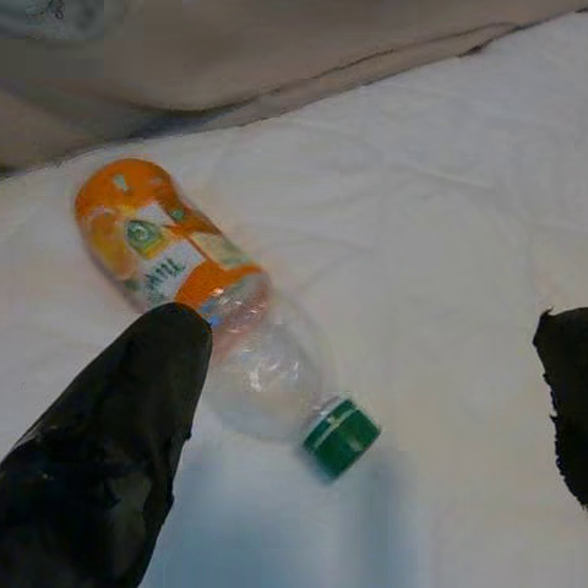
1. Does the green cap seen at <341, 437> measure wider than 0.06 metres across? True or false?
false
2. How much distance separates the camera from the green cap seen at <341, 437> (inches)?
approximately 8.9 inches
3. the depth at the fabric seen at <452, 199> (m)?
approximately 0.371 metres
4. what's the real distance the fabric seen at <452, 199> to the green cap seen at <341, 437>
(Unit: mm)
approximately 214 millimetres
